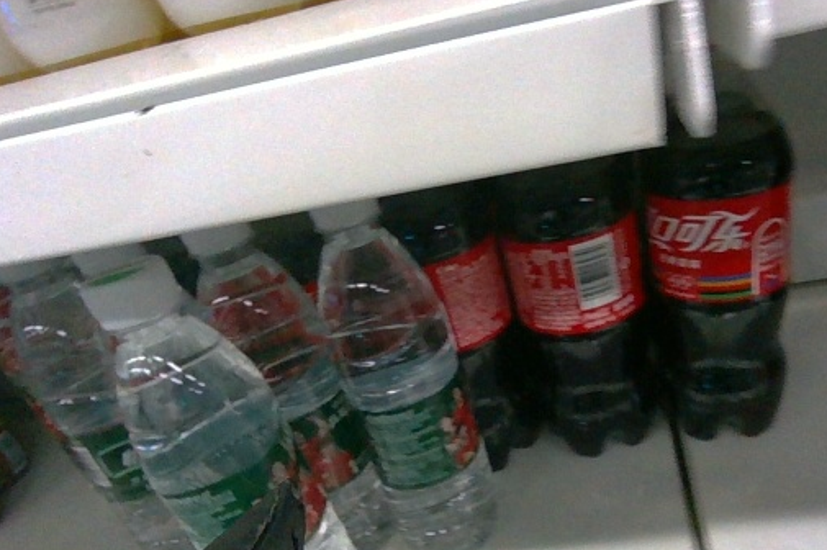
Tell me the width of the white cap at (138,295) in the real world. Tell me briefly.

roughly 2.1 cm

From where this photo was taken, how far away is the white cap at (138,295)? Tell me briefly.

It's about 24.7 cm away.

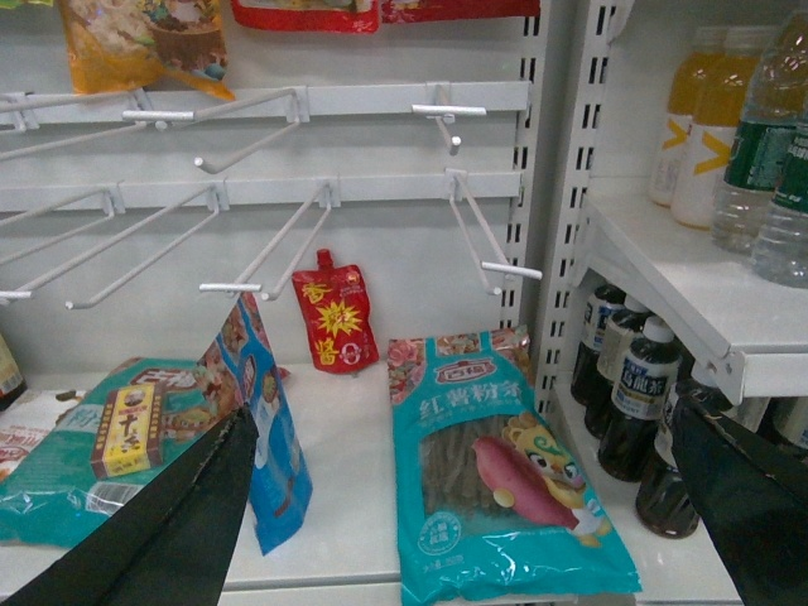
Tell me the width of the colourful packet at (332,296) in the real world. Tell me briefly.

roughly 9.2 cm

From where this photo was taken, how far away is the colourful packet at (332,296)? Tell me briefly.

It's about 68.5 cm away.

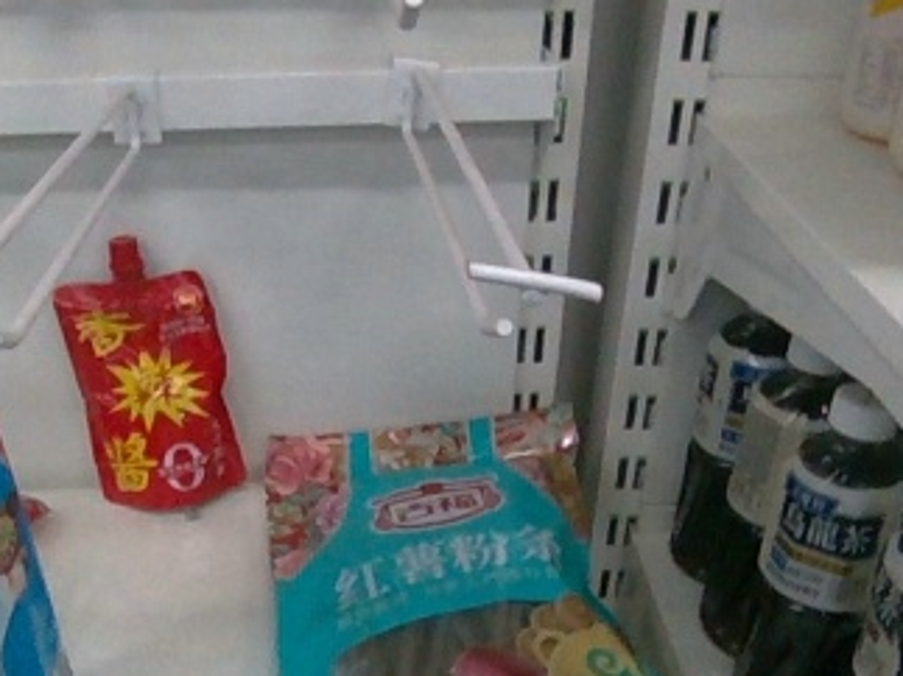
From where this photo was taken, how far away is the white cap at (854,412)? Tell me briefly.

It's about 53.7 cm away.

